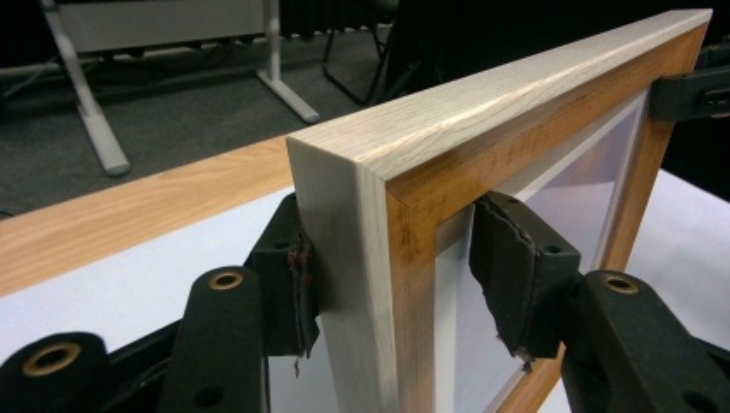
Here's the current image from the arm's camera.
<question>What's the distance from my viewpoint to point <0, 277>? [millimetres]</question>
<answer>It's 259 mm away.</answer>
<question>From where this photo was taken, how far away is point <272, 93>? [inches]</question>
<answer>Close to 68.4 in.</answer>
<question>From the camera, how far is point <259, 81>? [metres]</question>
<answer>About 1.802 m from the camera.</answer>
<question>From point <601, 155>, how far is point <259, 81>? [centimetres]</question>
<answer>Just about 183.6 cm.</answer>
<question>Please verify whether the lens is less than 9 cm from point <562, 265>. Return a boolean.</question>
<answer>true</answer>
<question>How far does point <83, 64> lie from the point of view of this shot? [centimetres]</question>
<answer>Around 159.7 cm.</answer>
